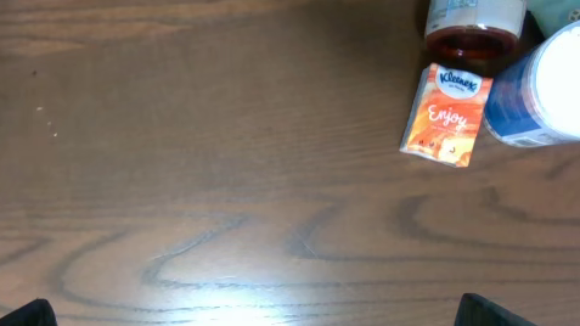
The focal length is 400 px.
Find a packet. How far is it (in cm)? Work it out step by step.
Location: (452, 93)
Edges: (433, 159), (459, 70)
Span in the image = √((459 − 433)² + (159 − 70)²) = 93 px
Actual span ≈ 7.2 cm
Distance from the camera = focal length × actual span ÷ span in the image = 400 × 7.2 ÷ 93 = 31.0 cm
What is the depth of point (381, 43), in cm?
34.8
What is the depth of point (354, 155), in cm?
35.0
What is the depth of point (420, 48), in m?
0.344
